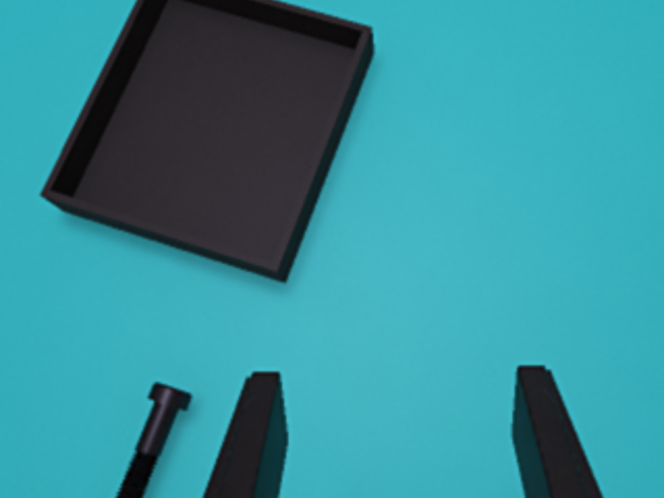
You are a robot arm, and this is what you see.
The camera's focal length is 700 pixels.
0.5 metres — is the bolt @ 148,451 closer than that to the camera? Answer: yes
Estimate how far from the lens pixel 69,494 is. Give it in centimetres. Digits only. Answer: 27.5
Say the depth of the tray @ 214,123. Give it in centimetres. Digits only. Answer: 31.0
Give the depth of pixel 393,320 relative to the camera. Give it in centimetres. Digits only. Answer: 27.9
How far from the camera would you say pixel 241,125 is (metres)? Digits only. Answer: 0.308
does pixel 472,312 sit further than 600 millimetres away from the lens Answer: no
